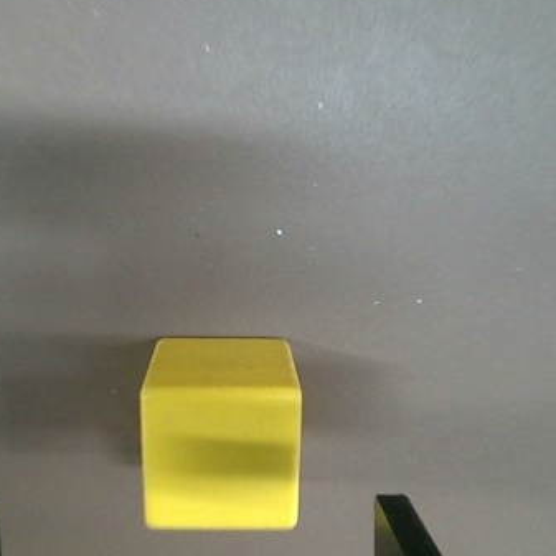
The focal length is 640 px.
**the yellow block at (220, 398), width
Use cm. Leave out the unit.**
4.9

